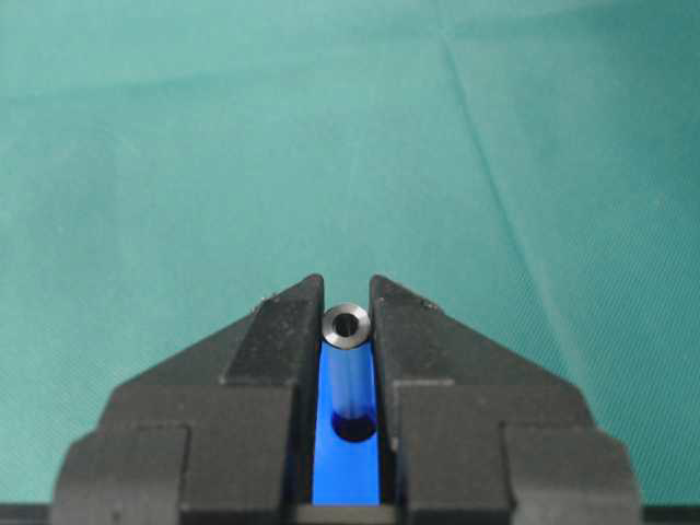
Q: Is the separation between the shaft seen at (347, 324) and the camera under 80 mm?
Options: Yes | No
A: No
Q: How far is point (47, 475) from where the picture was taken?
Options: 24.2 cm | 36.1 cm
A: 24.2 cm
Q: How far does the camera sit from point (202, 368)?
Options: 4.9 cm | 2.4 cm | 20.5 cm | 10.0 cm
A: 10.0 cm
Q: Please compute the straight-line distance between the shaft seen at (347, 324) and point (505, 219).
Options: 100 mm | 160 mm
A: 160 mm
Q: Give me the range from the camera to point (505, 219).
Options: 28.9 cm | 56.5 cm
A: 28.9 cm
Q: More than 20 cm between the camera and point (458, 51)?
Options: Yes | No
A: Yes
